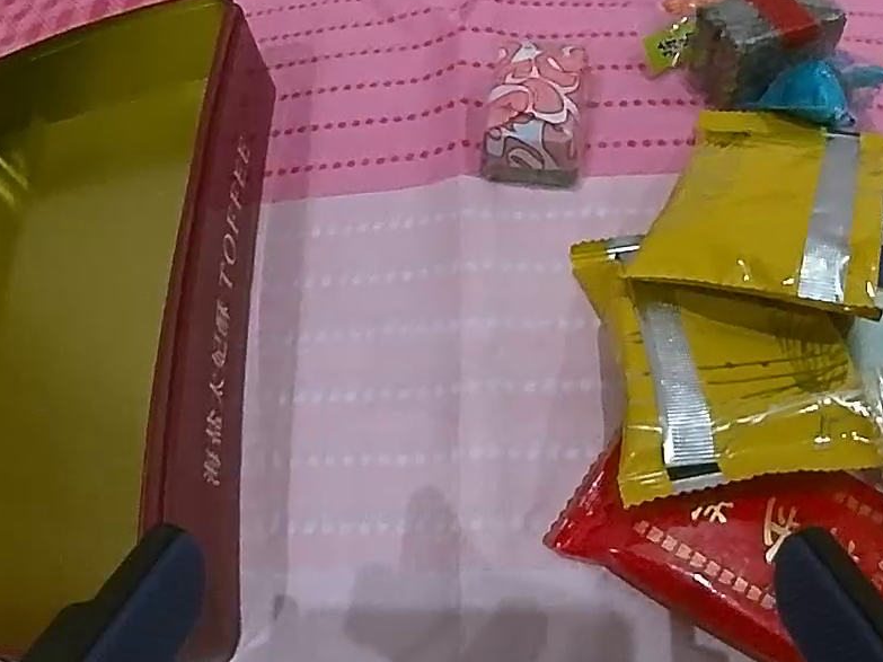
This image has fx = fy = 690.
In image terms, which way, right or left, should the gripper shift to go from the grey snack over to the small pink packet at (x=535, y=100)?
Left.
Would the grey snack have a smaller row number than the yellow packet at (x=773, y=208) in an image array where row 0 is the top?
Yes.
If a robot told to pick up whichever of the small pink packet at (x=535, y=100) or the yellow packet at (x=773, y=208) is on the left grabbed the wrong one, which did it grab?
The yellow packet.
